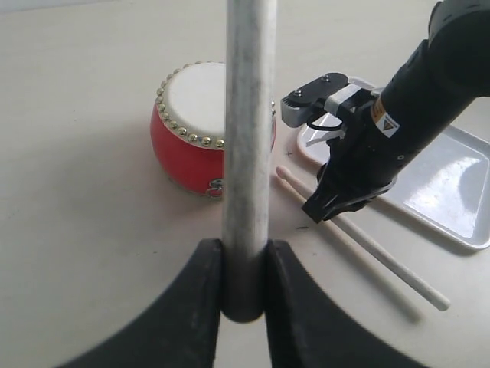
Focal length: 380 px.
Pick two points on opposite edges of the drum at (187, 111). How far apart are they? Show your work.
Physical size ≈ 13.3 cm
Opposite edges: (186, 189), (188, 65)
Size in the image = √((188 − 186)² + (189 − 65)²) = 124 px
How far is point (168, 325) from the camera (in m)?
0.071
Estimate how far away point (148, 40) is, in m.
0.586
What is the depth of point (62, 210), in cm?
40.1
